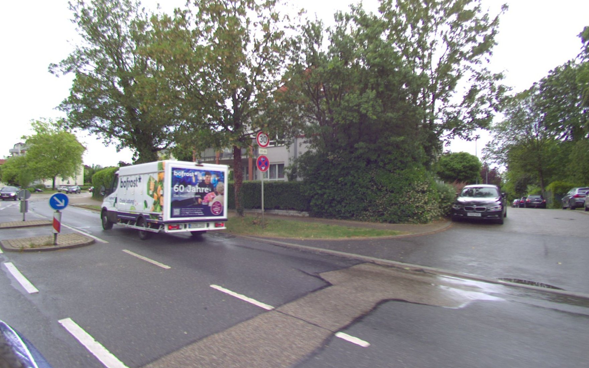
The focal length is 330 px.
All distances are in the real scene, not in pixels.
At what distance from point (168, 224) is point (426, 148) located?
9890mm

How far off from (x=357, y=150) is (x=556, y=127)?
40.6 metres

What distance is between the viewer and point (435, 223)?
13.2 meters

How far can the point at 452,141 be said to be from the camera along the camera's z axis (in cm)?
1553

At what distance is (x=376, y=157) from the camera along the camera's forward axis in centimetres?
1310

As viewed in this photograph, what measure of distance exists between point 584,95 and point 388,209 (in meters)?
33.6

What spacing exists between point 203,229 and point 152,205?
6.15ft

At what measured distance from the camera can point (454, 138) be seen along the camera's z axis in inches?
617

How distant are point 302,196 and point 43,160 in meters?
81.9

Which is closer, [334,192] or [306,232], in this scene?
[306,232]

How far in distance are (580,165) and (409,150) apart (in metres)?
31.0

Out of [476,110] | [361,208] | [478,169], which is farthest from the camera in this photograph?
[478,169]

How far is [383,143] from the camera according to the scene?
12.6 metres

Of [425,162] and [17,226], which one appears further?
[17,226]

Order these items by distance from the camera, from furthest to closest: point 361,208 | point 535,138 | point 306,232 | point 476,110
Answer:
point 535,138
point 476,110
point 361,208
point 306,232

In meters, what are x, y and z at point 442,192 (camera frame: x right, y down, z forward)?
(6.09, 0.32, 13.87)

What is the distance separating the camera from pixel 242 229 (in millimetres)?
9321

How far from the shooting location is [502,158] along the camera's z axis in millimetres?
42672

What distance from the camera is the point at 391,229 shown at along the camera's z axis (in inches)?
504

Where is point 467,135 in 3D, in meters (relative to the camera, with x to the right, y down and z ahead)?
(8.44, -2.30, 16.37)

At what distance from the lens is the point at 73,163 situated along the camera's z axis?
77.6 m

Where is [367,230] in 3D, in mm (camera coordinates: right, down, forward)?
(2813, 1726, 12930)

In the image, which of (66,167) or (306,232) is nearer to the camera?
(306,232)
